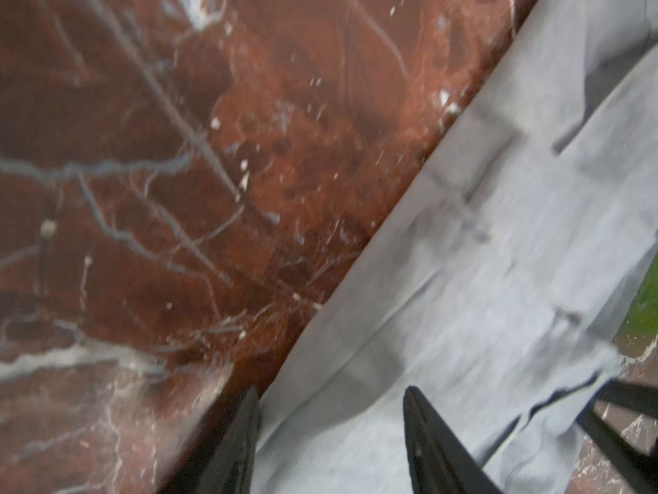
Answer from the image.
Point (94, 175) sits 3.4 in from the camera.
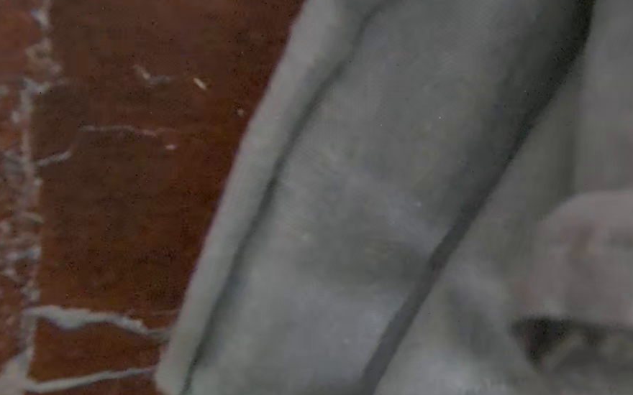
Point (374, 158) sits 3.8 in from the camera.
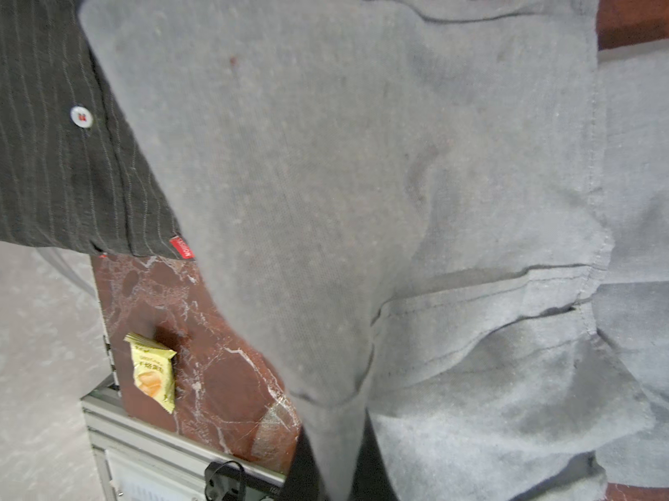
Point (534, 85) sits 4.7 in from the camera.
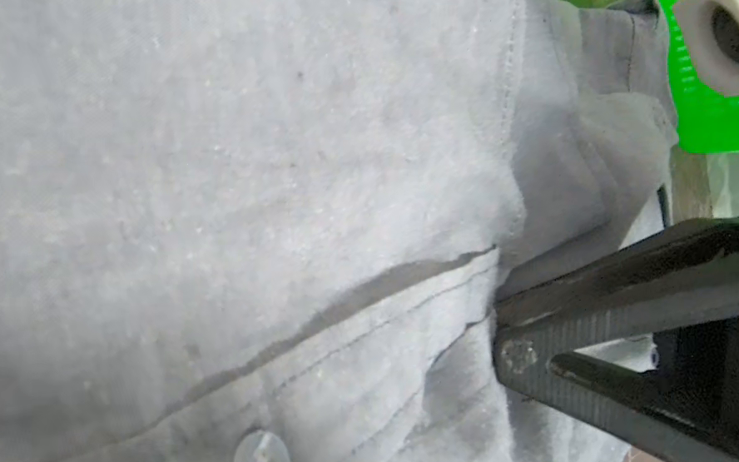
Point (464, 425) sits 6.5 in from the camera.
